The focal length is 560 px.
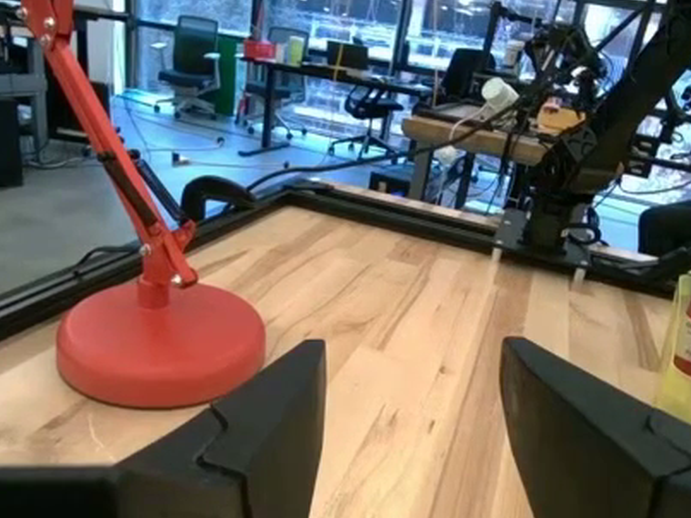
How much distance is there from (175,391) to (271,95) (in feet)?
13.968

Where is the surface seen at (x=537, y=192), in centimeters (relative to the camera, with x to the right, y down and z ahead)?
(24.9, -8.5, 71.2)

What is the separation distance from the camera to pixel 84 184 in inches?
139.60

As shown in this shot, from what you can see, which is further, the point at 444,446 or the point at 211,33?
the point at 211,33

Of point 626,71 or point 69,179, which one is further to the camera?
point 69,179

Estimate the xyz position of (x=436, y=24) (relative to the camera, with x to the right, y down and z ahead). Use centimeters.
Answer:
(64.0, -163.9, 388.8)

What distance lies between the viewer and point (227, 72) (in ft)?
15.081

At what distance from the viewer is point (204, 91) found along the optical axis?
15.392ft

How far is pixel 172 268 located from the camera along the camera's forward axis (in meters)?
0.407

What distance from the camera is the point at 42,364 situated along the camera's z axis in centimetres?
38.9

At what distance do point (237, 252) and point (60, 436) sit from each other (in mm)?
322

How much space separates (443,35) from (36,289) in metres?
3.896

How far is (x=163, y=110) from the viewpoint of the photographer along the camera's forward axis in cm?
483.7

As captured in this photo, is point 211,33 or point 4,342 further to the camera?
point 211,33

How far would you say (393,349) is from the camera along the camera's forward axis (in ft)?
1.557

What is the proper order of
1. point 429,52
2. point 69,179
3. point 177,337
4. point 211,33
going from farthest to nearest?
point 211,33 > point 429,52 > point 69,179 > point 177,337

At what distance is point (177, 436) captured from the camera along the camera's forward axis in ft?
0.223

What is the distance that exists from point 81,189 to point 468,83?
2.391 meters

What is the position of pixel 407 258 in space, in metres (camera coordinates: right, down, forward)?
(0.077, -0.001, 0.683)

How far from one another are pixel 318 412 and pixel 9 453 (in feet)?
0.960

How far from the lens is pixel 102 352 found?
14.49 inches

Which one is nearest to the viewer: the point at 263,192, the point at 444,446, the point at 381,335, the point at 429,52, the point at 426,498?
the point at 426,498

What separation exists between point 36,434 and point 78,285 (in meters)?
0.175
